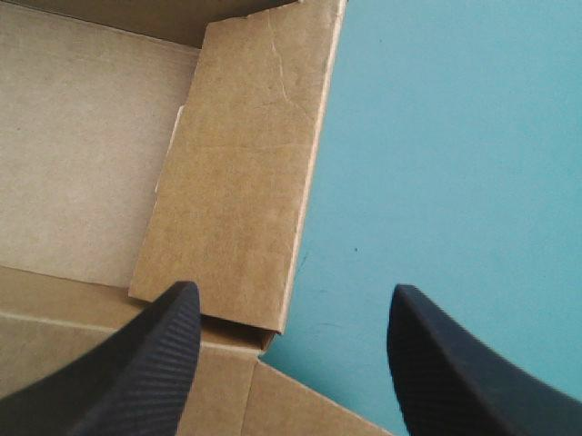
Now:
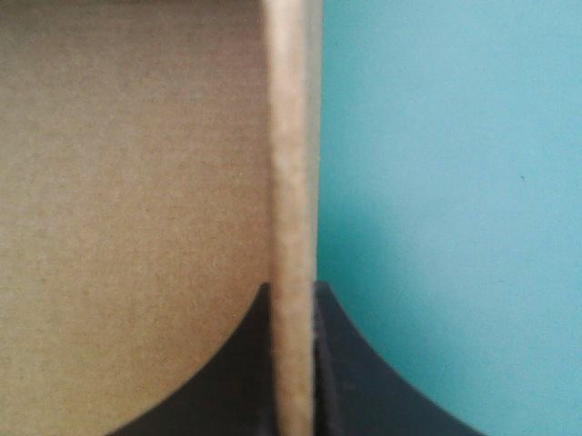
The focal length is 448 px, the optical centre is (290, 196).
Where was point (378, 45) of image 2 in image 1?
out of view
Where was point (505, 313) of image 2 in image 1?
[355, 135]
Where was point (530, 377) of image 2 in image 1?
[367, 178]
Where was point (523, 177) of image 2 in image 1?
[378, 42]
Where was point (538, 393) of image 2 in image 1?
[372, 189]
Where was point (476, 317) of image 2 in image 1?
[335, 136]
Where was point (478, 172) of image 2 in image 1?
[348, 33]
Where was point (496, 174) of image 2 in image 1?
[360, 37]
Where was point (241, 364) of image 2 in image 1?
on the gripper
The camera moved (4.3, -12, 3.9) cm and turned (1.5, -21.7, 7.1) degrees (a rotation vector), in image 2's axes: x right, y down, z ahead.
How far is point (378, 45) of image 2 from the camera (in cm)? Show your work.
Match in image 1: out of view, so can't triangulate
Depth: about 33.1 cm
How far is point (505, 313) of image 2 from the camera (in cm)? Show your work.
Match in image 1: (355, 135)
Lens distortion: small
Corrected for the turn = (355, 135) rotated by (-1.5, 21.7, -7.1) degrees = (538, 119)
Shift in y = 119 - 313 = -194 px
Pixels from centre = 119 - 196 = -77 px
Depth = (focal length * move down - pixels from centre * move ahead) / shift = (448 * (-12) - (-77) * 3.9) / (-194) = (-5376 - (-300.3)) / (-194) = -5075.7 / (-194) = 26.2 cm
